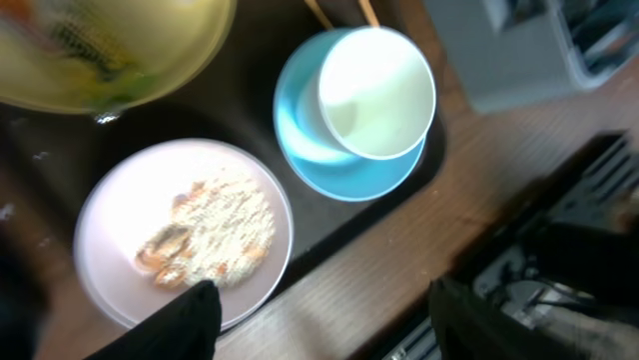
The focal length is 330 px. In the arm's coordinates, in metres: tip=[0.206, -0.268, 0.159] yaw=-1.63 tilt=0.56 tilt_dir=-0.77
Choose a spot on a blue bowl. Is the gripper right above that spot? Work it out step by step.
Blue bowl: at (351, 178)
Spot straight below the gripper: (241, 218)
Error right in the image ≈ 0.085 m
Error up in the image ≈ 0.029 m
Image right, in the arm's axes = (cos(yaw), sin(yaw)) = (cos(-1.63), sin(-1.63)) = (-0.059, -0.998)
Image up, in the arm's axes = (-sin(yaw), cos(yaw)) = (0.998, -0.059)
Move = error right · image right + error up · image up = 0.085 · (-0.059, -0.998) + 0.029 · (0.998, -0.059) = (0.024, -0.087) m
New position = tip + move = (0.206, -0.268) + (0.024, -0.087) = (0.230, -0.355) m
Length of the move = √(0.024² + (-0.087)²) = 0.090 m
Lined up (within 0.02 m)? 0.090 ≥ 0.02, so no
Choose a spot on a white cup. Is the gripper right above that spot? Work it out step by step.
White cup: at (360, 119)
Spot straight below the gripper: (241, 218)
Error right in the image ≈ 0.096 m
Error up in the image ≈ 0.077 m
Image right, in the arm's axes = (cos(yaw), sin(yaw)) = (cos(-1.63), sin(-1.63)) = (-0.059, -0.998)
Image up, in the arm's axes = (-sin(yaw), cos(yaw)) = (0.998, -0.059)
Move = error right · image right + error up · image up = 0.096 · (-0.059, -0.998) + 0.077 · (0.998, -0.059) = (0.071, -0.100) m
New position = tip + move = (0.206, -0.268) + (0.071, -0.100) = (0.277, -0.368) m
Length of the move = √(0.071² + (-0.100)²) = 0.123 m
Lined up (within 0.02 m)? 0.123 ≥ 0.02, so no
